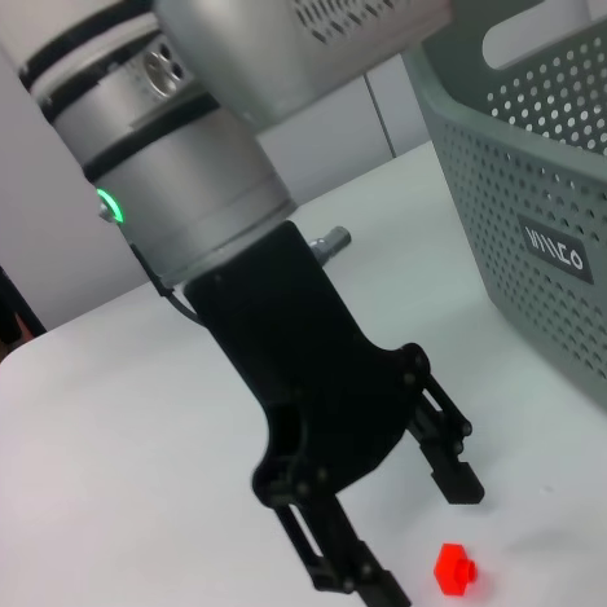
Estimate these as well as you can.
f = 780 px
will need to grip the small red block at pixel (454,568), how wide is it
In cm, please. ~2 centimetres.
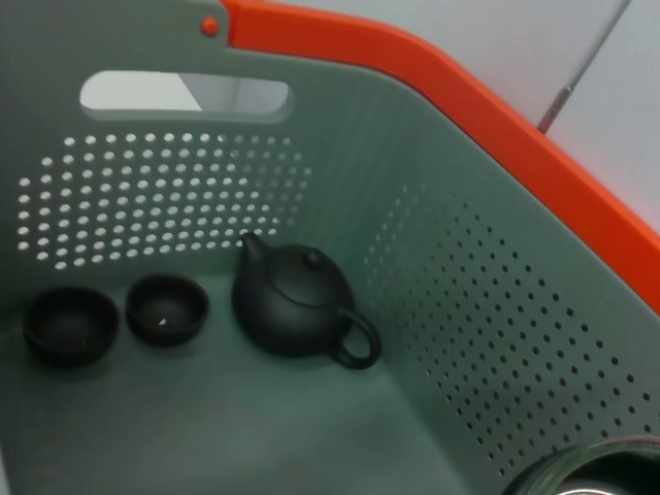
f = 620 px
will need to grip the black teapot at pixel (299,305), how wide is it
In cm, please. ~8 centimetres.
